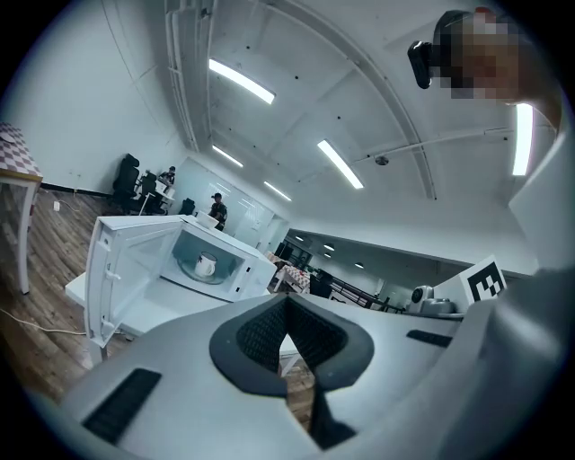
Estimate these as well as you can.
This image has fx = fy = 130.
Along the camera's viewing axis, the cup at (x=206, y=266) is 1.7 ft out.
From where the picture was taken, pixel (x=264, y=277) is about 1.8 ft away.
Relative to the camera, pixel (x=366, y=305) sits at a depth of 7.5 ft.
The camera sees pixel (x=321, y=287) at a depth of 6.7 ft.
